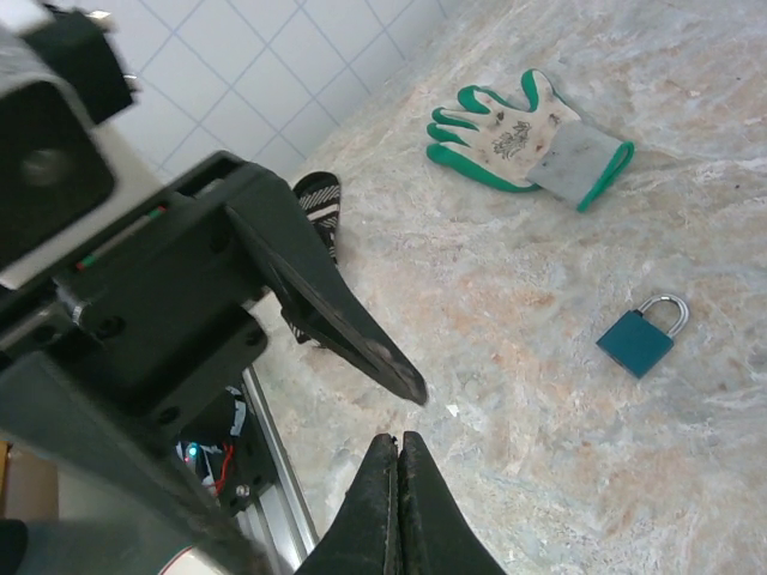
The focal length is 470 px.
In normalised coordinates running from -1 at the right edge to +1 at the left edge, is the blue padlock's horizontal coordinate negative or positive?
negative
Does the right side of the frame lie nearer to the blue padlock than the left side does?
yes
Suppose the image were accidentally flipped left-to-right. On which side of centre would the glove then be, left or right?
left
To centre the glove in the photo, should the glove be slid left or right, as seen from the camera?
left
